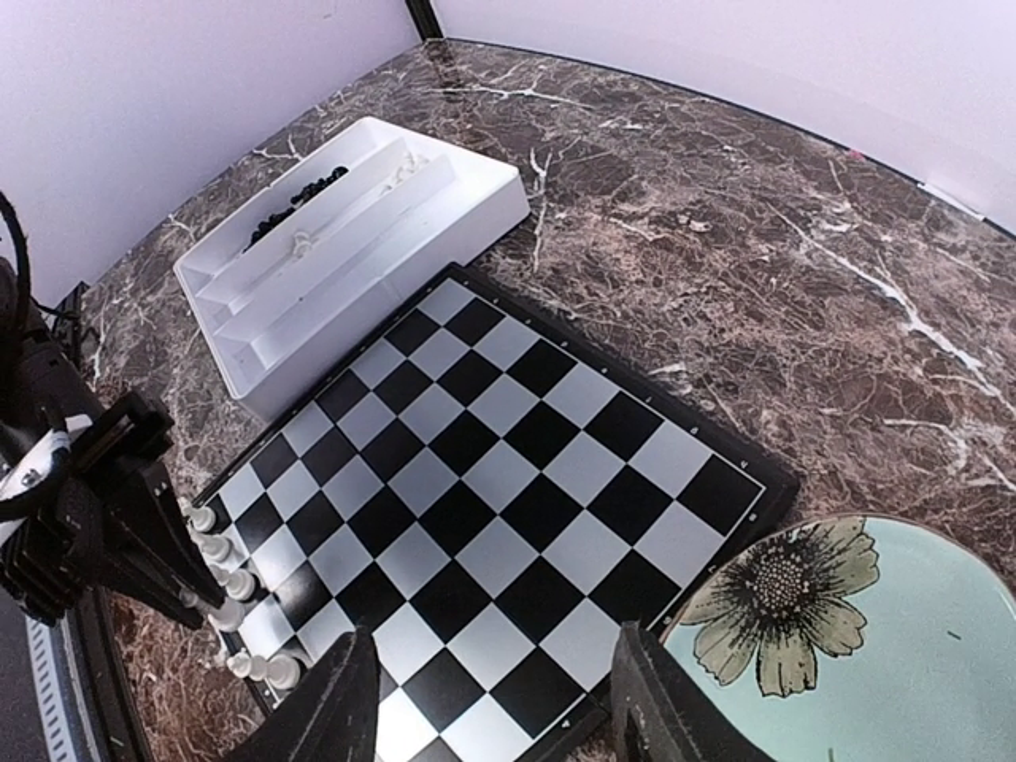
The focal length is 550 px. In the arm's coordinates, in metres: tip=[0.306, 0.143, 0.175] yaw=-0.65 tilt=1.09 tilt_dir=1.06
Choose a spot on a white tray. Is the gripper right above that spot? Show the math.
White tray: pixel (421, 202)
Spot straight below the gripper: (584, 693)
Offset right in the image ≈ -0.113 m
Offset up in the image ≈ 0.396 m
Image right, in the arm's axes = (cos(yaw), sin(yaw)) = (cos(-0.65), sin(-0.65)) = (0.796, -0.605)
Image up, in the arm's axes = (-sin(yaw), cos(yaw)) = (0.605, 0.796)
Move = offset right · image right + offset up · image up = -0.113 · (0.796, -0.605) + 0.396 · (0.605, 0.796) = (0.150, 0.384) m
New position = tip + move = (0.306, 0.143) + (0.150, 0.384) = (0.456, 0.527) m
Length of the move = √(0.150² + 0.384²) = 0.412 m
Lined up (within 0.02 m)? 0.412 ≥ 0.02, so no
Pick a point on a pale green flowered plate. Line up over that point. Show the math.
Pale green flowered plate: pixel (854, 638)
Spot straight below the gripper: (584, 693)
Offset right in the image ≈ 0.127 m
Offset up in the image ≈ 0.005 m
Image right, in the arm's axes = (cos(yaw), sin(yaw)) = (cos(-0.65), sin(-0.65)) = (0.796, -0.605)
Image up, in the arm's axes = (-sin(yaw), cos(yaw)) = (0.605, 0.796)
Move = offset right · image right + offset up · image up = 0.127 · (0.796, -0.605) + 0.005 · (0.605, 0.796) = (0.104, -0.073) m
New position = tip + move = (0.306, 0.143) + (0.104, -0.073) = (0.410, 0.070) m
Length of the move = √(0.104² + (-0.073)²) = 0.127 m
Lined up before the move (within 0.02 m)? 0.127 ≥ 0.02, so no
